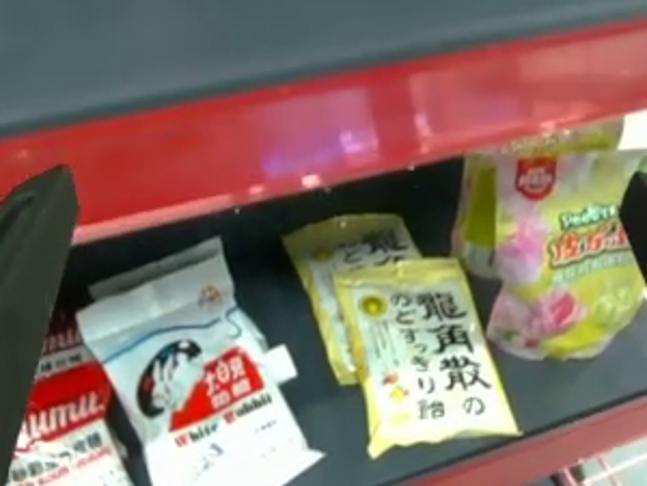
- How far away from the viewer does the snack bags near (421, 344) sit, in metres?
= 0.654
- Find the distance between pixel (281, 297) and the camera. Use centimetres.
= 71.0
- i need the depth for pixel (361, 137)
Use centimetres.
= 27.8
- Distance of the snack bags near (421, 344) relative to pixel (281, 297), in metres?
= 0.148
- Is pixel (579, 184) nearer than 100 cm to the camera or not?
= Yes
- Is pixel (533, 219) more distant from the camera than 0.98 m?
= No
